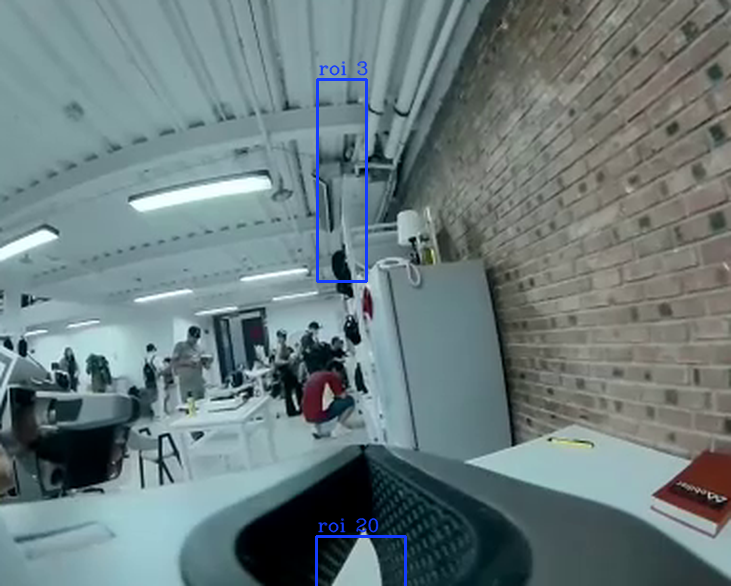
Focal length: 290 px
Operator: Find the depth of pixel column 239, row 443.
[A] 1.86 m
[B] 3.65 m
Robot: A
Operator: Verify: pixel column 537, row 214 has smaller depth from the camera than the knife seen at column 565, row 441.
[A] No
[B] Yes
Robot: A
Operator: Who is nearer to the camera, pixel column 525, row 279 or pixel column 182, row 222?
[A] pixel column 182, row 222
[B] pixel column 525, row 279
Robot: B
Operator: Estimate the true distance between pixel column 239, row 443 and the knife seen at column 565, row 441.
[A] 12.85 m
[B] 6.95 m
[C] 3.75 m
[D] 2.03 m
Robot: D
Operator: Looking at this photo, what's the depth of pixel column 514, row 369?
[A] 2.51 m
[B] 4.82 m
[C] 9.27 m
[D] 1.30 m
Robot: D
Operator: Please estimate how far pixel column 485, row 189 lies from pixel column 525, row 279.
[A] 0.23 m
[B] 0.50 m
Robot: B
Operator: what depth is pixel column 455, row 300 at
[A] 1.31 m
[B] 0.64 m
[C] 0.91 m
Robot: A
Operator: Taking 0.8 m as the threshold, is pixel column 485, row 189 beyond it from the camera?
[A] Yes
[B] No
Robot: A
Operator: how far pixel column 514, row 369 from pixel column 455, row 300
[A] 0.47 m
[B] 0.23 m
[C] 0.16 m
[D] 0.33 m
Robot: A
